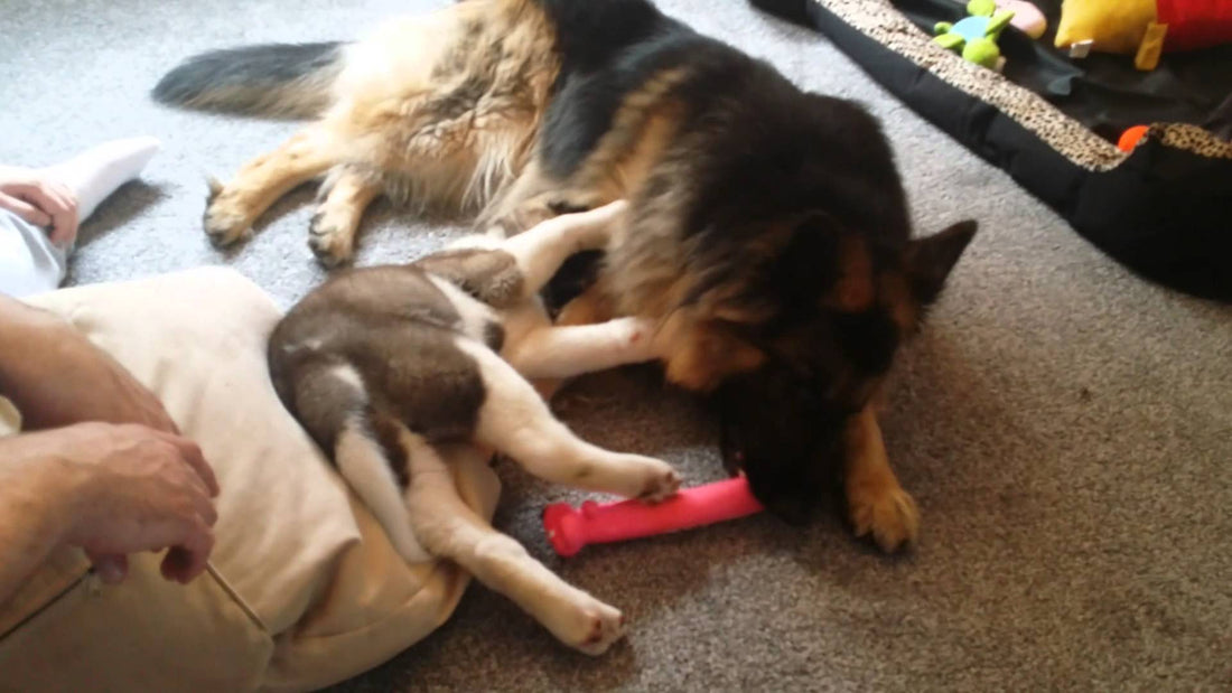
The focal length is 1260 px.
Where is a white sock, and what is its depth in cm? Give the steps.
Position in the image: (103, 170)
Edge pixels: (70, 188), (158, 140)
Size in the image = √((158 - 70)² + (188 - 140)²) = 100 px
Actual size ≈ 14.0 cm
Distance from the camera = focal length × actual size / size in the image = 1260 × 14.0 / 100 = 176.4 cm
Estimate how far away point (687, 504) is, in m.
1.337
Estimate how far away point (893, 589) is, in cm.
133.3
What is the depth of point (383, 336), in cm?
127.3
